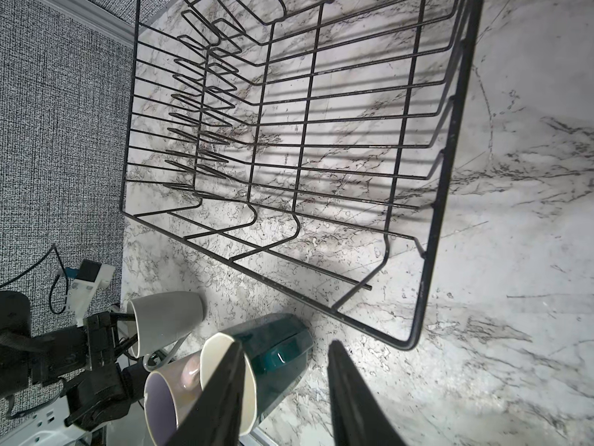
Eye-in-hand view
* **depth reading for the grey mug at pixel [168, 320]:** 38.7 centimetres
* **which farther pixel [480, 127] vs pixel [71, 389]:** pixel [71, 389]
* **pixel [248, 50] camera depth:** 37.9 centimetres
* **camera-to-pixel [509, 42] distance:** 20.6 centimetres
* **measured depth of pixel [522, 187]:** 20.3 centimetres
